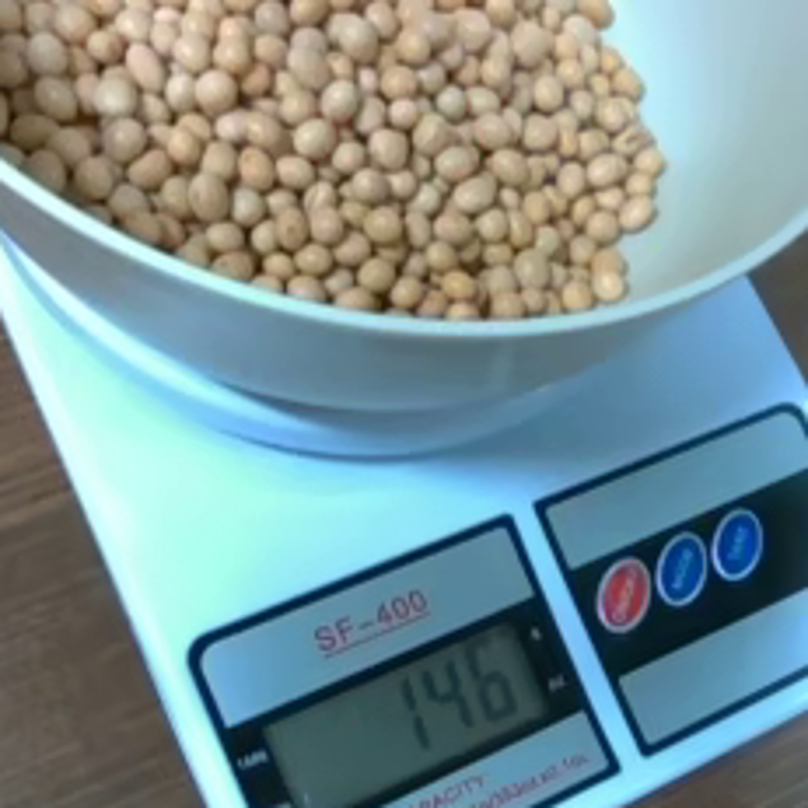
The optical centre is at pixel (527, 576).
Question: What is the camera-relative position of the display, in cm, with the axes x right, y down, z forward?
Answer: [-2.2, 2.8, 21.5]

